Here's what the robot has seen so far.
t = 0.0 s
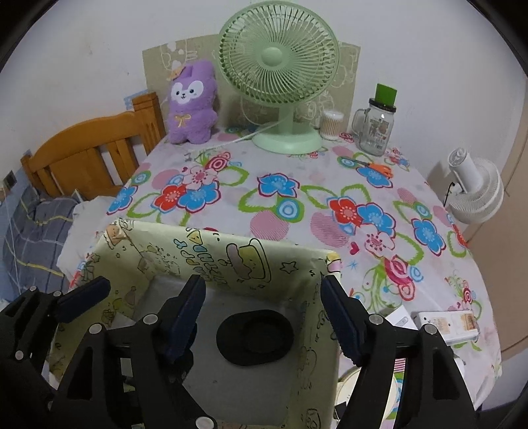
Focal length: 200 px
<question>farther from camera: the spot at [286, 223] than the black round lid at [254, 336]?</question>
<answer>yes</answer>
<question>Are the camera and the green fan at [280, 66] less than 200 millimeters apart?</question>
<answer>no</answer>
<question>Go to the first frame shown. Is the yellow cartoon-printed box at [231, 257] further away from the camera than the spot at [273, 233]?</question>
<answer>no</answer>
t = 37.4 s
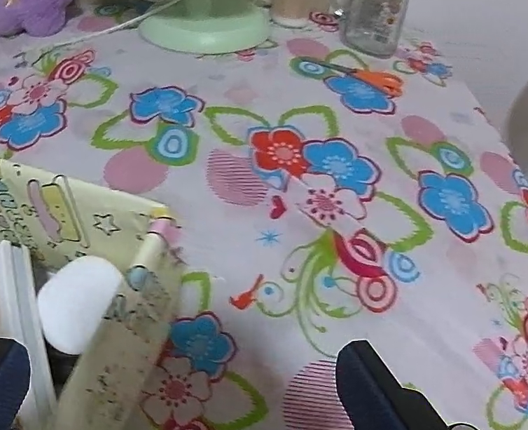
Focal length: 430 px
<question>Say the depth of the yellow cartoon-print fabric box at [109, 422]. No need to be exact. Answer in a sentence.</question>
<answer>The distance between the lens and the yellow cartoon-print fabric box at [109, 422] is 164 millimeters.</answer>
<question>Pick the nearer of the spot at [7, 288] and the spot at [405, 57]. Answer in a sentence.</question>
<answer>Comparing the spot at [7, 288] and the spot at [405, 57], the smaller distance from the camera belongs to the spot at [7, 288].</answer>
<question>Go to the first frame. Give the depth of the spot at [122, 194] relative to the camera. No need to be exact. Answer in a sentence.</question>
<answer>The spot at [122, 194] sits 338 millimeters from the camera.</answer>
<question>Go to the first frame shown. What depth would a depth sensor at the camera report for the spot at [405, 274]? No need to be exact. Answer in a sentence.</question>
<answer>The depth at the spot at [405, 274] is 222 millimeters.</answer>
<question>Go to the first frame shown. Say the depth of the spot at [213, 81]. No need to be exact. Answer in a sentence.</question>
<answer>The z-distance from the camera to the spot at [213, 81] is 396 millimeters.</answer>
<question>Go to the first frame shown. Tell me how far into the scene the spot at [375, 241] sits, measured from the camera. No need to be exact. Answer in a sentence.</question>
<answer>The distance between the lens and the spot at [375, 241] is 261 millimeters.</answer>
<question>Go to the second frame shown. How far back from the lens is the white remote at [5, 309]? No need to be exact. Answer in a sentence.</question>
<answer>Along the camera's viewing axis, the white remote at [5, 309] is 184 millimeters out.</answer>
